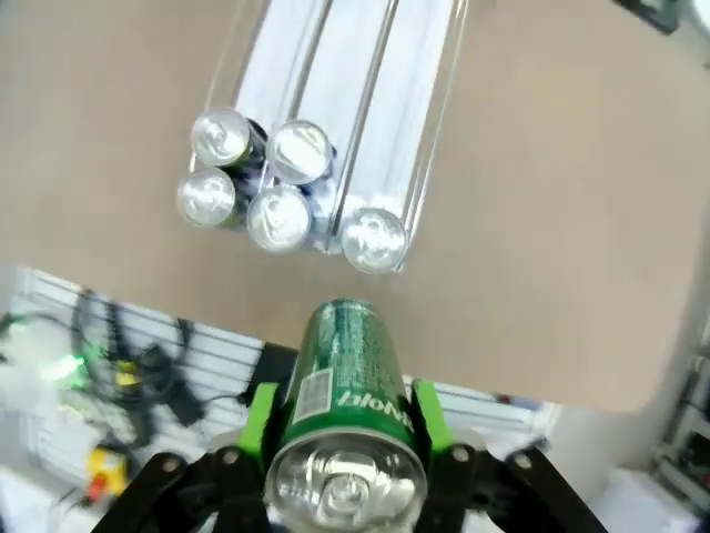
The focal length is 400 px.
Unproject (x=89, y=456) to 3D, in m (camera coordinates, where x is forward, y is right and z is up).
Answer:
(0.580, -0.491, -0.334)

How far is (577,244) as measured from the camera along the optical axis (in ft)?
1.52

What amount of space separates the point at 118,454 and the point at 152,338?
0.25 metres

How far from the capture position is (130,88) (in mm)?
418

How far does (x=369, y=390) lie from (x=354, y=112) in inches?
14.30

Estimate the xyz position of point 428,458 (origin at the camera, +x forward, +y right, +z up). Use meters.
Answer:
(0.116, 0.023, -0.057)

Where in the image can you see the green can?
[345,368]

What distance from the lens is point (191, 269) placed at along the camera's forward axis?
45.6 cm

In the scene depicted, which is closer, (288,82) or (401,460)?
(401,460)

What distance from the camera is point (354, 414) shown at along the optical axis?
12.0 centimetres

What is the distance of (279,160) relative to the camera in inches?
11.87

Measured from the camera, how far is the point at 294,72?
416mm

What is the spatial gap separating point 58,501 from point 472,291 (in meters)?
0.91

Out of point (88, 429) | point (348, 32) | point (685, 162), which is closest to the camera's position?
point (348, 32)

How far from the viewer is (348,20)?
406mm

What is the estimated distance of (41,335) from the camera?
547mm

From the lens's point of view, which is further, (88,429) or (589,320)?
(88,429)

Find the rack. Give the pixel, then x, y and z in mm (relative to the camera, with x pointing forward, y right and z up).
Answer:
[345,68], at (417, -11, 234)

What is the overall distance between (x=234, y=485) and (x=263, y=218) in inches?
9.35
